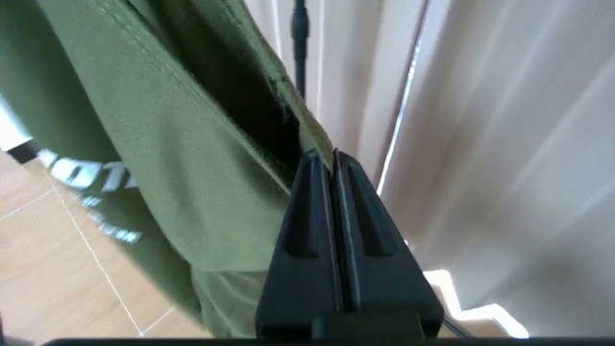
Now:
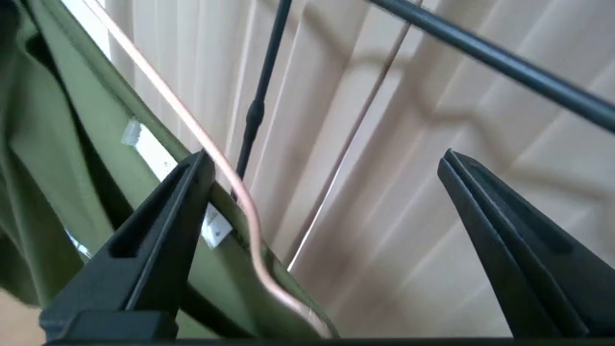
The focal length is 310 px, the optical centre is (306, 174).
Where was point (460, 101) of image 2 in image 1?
out of view
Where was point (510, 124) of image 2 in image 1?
out of view
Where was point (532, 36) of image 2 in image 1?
out of view
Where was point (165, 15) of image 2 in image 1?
out of view
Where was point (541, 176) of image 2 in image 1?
out of view
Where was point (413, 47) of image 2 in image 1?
out of view
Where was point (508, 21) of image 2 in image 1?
out of view
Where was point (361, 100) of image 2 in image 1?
out of view
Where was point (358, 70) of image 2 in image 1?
out of view
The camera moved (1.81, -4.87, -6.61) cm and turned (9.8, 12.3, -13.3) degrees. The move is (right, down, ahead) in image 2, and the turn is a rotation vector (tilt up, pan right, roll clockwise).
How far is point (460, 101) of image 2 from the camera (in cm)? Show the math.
Same point in image 1: out of view, so can't triangulate
Estimated depth ~ 51.2 cm
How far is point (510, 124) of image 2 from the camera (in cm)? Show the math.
Same point in image 1: out of view, so can't triangulate
Estimated depth ~ 47.8 cm
